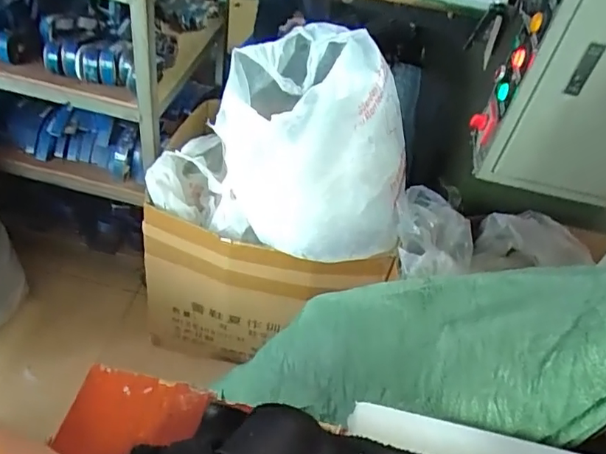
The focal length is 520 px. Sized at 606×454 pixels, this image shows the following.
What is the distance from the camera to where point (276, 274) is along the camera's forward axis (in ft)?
3.86

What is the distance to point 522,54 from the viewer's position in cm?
82.8

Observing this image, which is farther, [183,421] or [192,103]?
[192,103]

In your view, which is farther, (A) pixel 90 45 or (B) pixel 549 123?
(A) pixel 90 45

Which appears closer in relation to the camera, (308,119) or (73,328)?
(308,119)

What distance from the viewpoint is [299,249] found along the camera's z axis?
1104 millimetres

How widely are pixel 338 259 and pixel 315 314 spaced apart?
415 mm

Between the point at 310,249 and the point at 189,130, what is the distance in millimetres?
487

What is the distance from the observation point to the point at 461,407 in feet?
1.53

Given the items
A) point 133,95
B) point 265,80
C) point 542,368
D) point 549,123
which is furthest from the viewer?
point 265,80

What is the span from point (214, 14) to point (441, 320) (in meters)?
0.97

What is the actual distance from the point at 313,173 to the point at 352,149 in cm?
9.1

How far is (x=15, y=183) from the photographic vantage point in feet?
4.45

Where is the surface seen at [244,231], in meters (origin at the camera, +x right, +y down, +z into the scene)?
(-0.130, 0.009, 1.153)

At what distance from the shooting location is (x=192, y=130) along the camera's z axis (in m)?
1.33

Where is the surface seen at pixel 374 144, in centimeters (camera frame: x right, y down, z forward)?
(15.2, -17.3, 109.5)

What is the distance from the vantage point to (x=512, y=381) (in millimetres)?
450

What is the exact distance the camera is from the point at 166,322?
4.905ft

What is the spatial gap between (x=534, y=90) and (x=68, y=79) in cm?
90.1

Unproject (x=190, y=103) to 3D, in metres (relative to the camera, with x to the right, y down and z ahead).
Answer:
(-0.320, -0.351, 1.476)

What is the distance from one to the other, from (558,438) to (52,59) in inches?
43.92

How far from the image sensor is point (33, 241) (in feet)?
5.12

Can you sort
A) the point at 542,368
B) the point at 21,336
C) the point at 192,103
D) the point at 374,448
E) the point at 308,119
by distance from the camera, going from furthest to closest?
the point at 21,336, the point at 192,103, the point at 308,119, the point at 542,368, the point at 374,448
